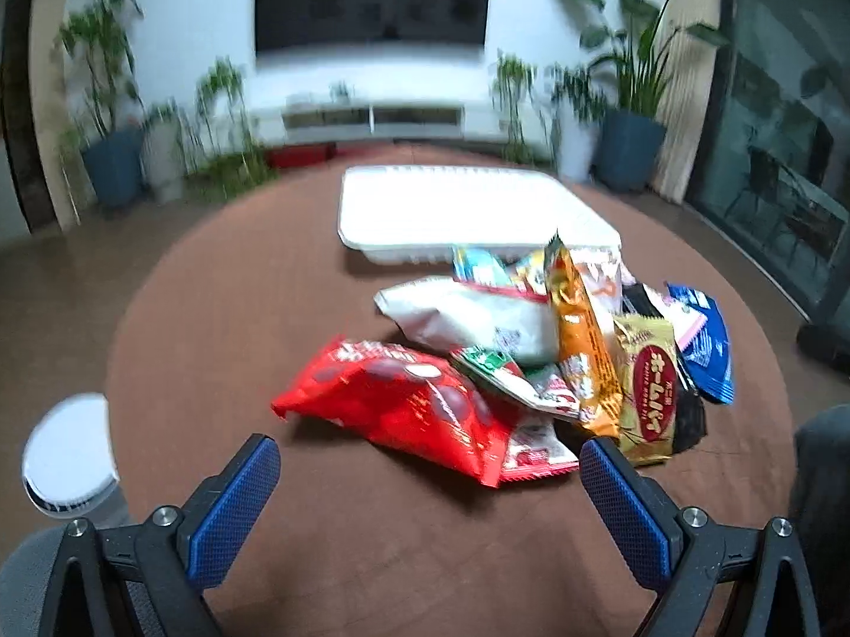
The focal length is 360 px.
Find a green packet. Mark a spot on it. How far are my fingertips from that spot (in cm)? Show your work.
Where the fingertips would meet: pixel (430, 432), depth ≈ 13.1 cm
Green packet: pixel (543, 392), depth ≈ 19.1 cm
Ahead = object depth − fingertip depth = 19.1 − 13.1 = 6.0 cm
Right of the fingertips ≈ 6.2 cm
Down from the fingertips ≈ -0.5 cm
Straight-line distance = √(ahead² + right² + down²) = √(6.0² + 6.2² + (-0.5)²) = 8.6 cm
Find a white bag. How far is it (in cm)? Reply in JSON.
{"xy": [445, 314], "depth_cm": 25.5}
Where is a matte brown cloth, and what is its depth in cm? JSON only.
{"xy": [464, 600], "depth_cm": 14.7}
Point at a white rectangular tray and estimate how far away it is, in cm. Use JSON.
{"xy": [402, 213], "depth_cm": 46.1}
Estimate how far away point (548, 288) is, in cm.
22.5
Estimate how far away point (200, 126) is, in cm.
167.5
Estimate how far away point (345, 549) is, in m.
0.164
